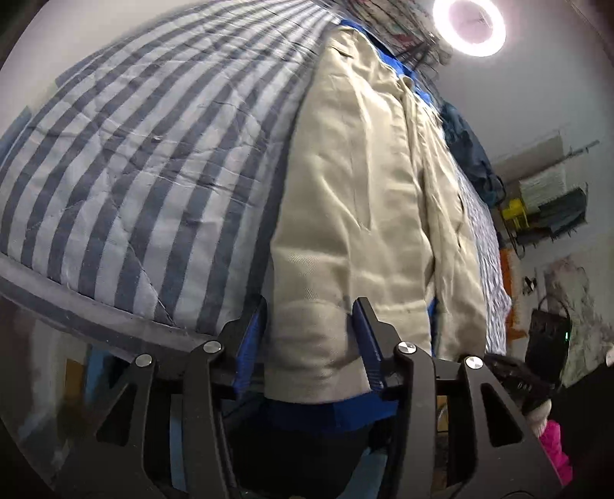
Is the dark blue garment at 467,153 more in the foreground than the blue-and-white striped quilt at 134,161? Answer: Nope
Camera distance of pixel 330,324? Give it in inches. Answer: 4.0in
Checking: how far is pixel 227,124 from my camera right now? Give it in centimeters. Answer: 13.3cm
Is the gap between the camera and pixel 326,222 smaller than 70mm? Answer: Nope
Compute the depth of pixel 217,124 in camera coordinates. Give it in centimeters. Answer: 12.8cm
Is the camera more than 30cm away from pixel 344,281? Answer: Nope
